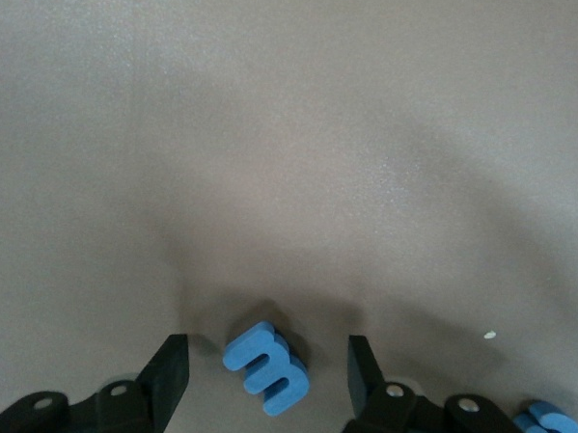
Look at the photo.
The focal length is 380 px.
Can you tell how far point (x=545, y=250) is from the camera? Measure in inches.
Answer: 6.2 in.
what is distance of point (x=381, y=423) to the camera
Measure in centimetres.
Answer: 9.1 cm.
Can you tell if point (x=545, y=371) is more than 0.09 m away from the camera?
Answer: Yes.
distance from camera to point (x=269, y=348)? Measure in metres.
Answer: 0.150 m.
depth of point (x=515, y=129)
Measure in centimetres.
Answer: 14.9 cm.
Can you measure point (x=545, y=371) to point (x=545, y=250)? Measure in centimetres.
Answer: 5.9 cm.
